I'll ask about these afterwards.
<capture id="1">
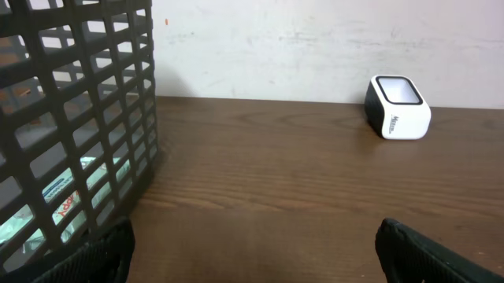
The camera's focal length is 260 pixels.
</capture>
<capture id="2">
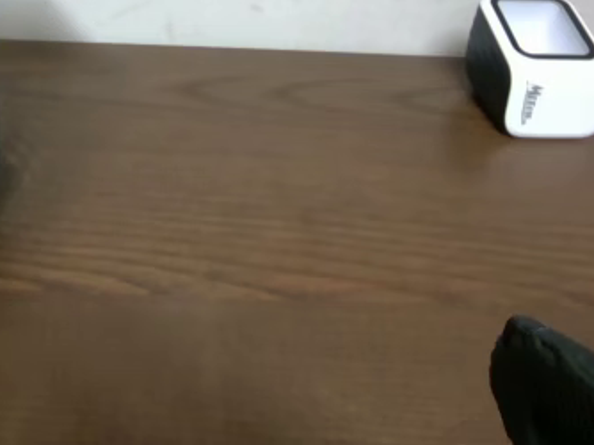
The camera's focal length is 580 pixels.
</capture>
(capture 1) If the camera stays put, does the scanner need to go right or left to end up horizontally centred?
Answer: left
